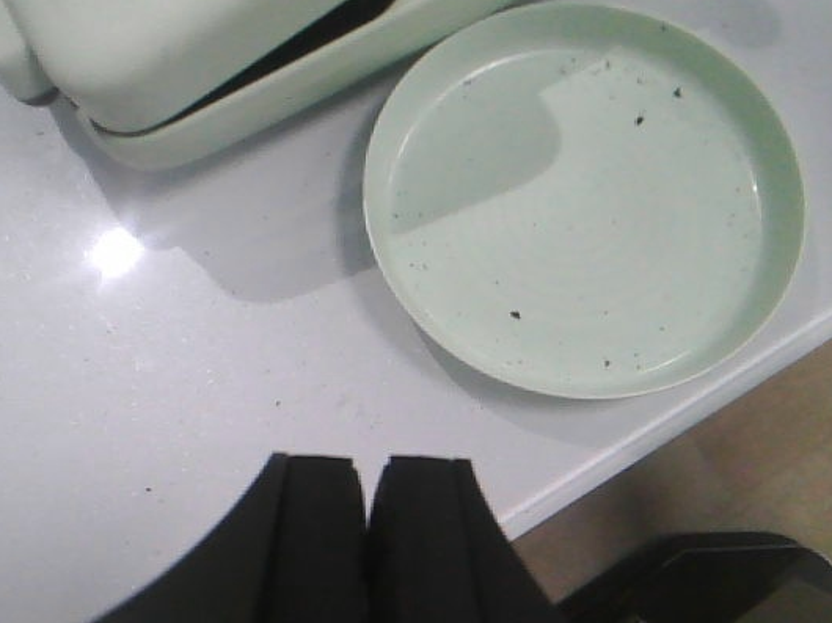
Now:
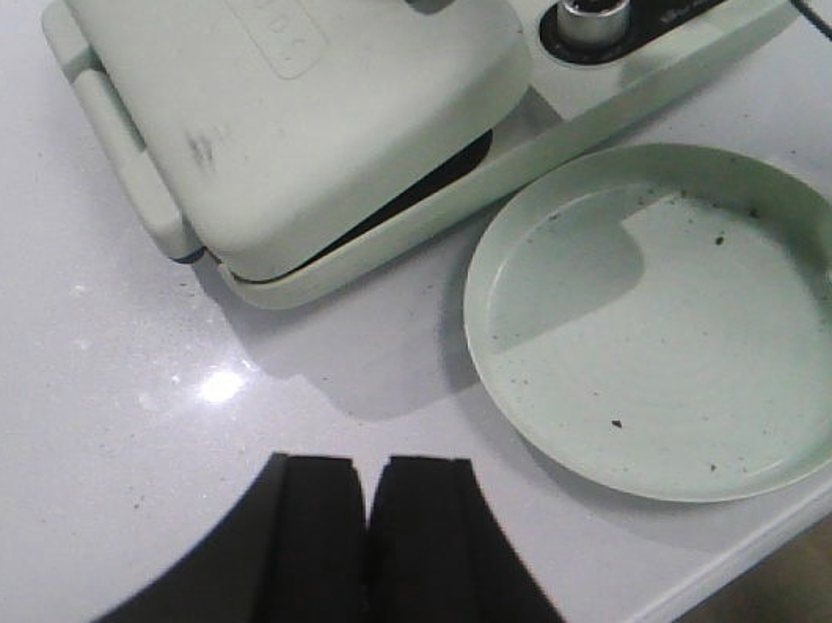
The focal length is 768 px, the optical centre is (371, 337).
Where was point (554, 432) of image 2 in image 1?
[451, 321]
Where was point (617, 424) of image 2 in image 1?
[516, 315]
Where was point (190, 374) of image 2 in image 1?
[50, 239]
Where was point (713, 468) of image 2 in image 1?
[607, 364]
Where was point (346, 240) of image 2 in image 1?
[229, 93]
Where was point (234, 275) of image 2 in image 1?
[94, 124]
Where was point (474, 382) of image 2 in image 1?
[371, 265]
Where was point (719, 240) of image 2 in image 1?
[639, 121]
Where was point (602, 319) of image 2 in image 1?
[509, 201]
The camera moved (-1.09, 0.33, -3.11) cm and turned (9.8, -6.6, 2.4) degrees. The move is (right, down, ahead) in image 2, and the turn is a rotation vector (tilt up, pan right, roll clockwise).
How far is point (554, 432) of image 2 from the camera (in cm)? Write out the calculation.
Same point in image 1: (451, 321)
Lens distortion: small
With the camera's turn undone = (451, 321) rotated by (-9.8, 6.6, -2.4) degrees = (546, 449)
Disparity in y = 449 − 432 = 17 px
Pixels from centre = 449 − 337 = 112 px
Depth = (focal length × move down − pixels from centre × move ahead) / disparity = (768 × 0.33 − 112 × (-3.11)) / 17 = (253.44 − (-348.32)) / 17 = 601.76 / 17 = 35.4 cm
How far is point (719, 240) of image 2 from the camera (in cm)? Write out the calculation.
Same point in image 1: (639, 121)
Lens distortion: small
With the camera's turn undone = (639, 121) rotated by (-9.8, 6.6, -2.4) degrees = (725, 238)
Disparity in x = 725 − 719 = 6 px, too small to triangulate
Depth ≈ 37.7 cm
